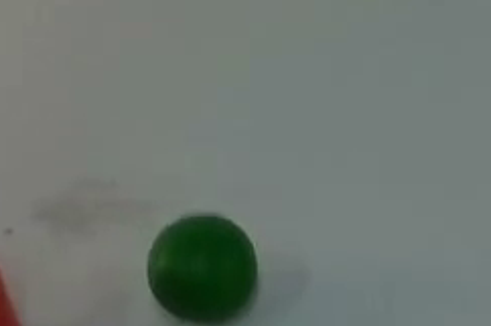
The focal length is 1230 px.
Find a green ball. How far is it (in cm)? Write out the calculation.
Position in the image: (201, 256)
Edges: (149, 269), (256, 269)
Apparent size = 256 - 149 = 107 px
Real size ≈ 4.2 cm
Distance = focal length * real size / apparent size = 1230 * 4.2 / 107 = 48.3 cm
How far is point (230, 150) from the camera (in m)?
0.573
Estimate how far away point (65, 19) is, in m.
0.640
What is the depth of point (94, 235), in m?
0.537
